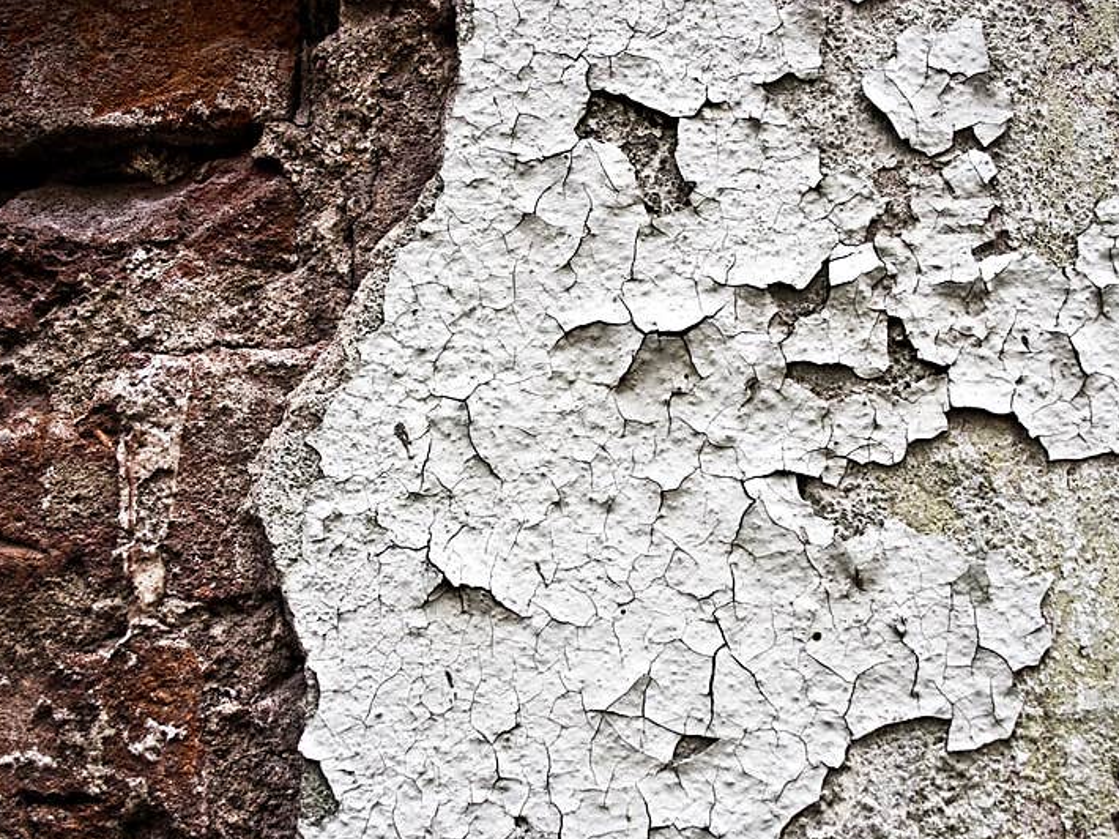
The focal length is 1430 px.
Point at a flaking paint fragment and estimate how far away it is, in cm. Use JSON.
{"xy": [940, 89], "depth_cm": 30.5}
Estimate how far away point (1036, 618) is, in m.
0.29
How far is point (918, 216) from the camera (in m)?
0.30
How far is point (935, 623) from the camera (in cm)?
29.2
